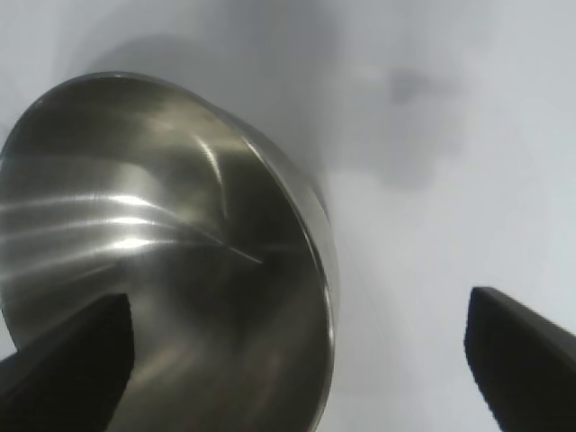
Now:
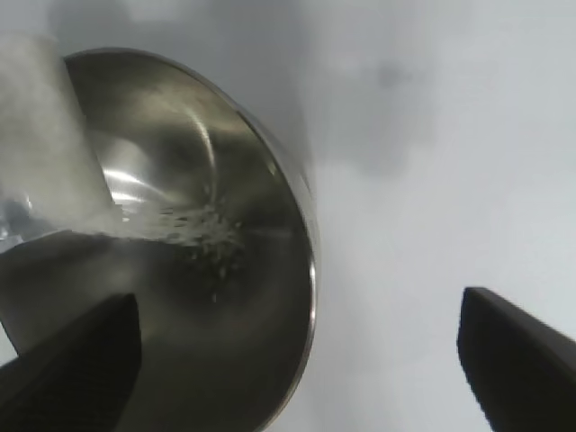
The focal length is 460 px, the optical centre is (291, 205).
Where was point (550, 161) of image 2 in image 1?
out of view
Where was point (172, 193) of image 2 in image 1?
[182, 212]
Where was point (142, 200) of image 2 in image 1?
[151, 221]
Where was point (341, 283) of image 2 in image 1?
[362, 298]
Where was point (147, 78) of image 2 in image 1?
[145, 102]
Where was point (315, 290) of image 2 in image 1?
[331, 320]
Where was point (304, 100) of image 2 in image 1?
[311, 110]
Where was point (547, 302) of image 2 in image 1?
out of view
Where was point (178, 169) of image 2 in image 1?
[187, 189]
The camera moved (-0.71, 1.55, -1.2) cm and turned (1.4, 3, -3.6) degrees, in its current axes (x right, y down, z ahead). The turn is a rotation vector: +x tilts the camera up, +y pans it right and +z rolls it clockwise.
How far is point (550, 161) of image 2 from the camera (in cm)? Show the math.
Match in image 1: out of view, so can't triangulate
Depth by eye ≈ 23.9 cm
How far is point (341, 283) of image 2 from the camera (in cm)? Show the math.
Match in image 1: (362, 298)
Lens distortion: small
Corrected for the turn = (362, 298) rotated by (-1.4, -3, 3.6) degrees = (332, 313)
Disparity in y = 313 − 283 = 30 px
Pixels from centre = 313 − 205 = 108 px
Depth = (focal length × move down − pixels from centre × move ahead) / disparity = (460 × 1.55 − 108 × (-1.2)) / 30 = (713 − (-129.6)) / 30 = 842.6 / 30 = 28.1 cm
